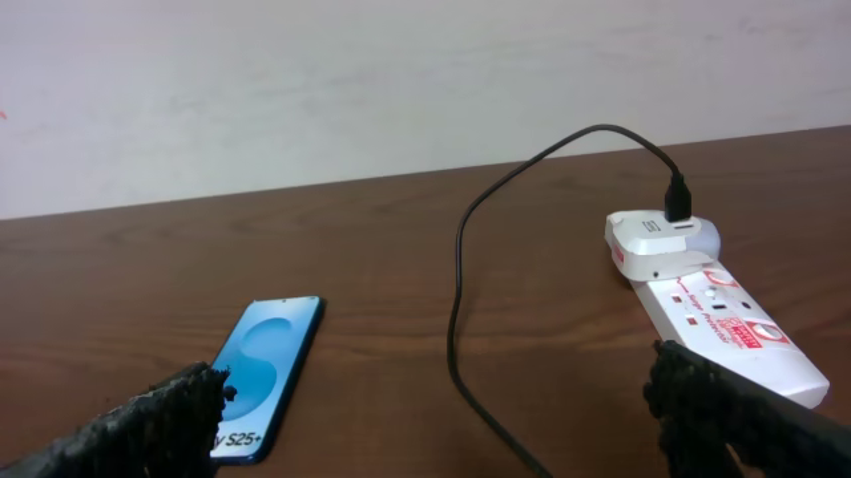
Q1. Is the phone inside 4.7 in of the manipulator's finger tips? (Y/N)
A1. N.

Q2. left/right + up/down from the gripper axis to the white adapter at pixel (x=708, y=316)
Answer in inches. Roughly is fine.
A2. 7 in right, then 4 in down.

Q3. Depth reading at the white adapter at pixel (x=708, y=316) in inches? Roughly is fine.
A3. 11 in.

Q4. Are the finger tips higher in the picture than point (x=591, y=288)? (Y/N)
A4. N.

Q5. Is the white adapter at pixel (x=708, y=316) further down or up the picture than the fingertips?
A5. Up.

